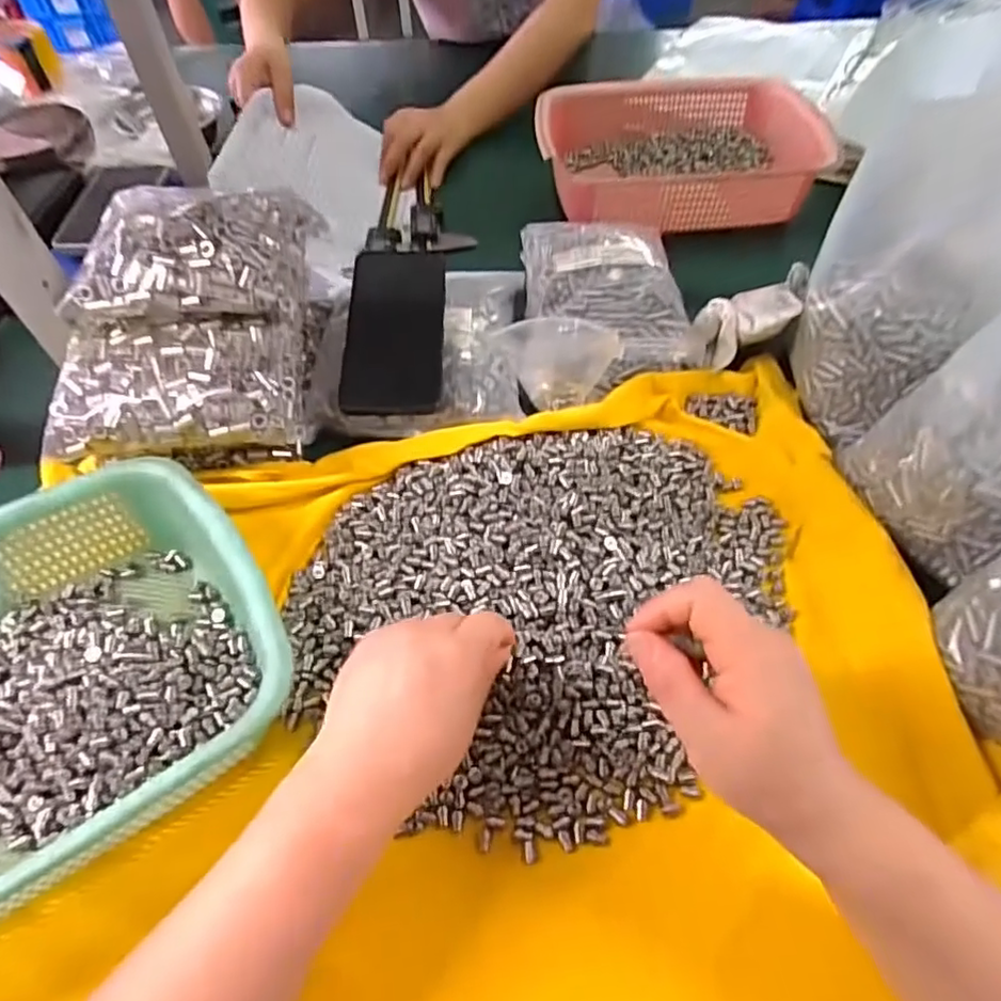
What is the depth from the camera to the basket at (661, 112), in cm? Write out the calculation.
Opposite edges: (539, 151), (837, 151)
Actual span across the view: about 33.2 cm
Apparent span = 837 - 539 = 298 px
Focal length: about 640 px
Distance from the camera = focal length * actual span / apparent span = 640 * 33.2 / 298 = 71.3 cm
